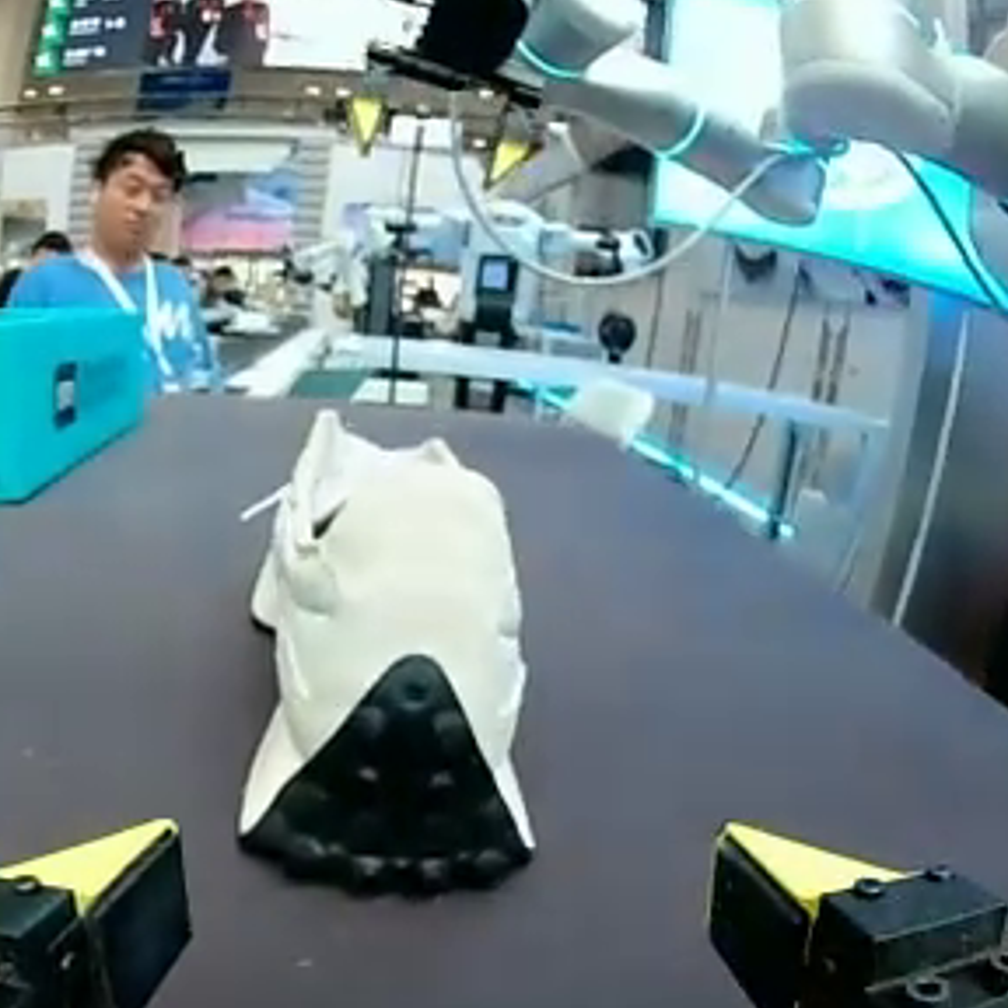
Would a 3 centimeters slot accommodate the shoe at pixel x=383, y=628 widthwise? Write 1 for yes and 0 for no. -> 0
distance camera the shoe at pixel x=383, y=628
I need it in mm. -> ~185 millimeters
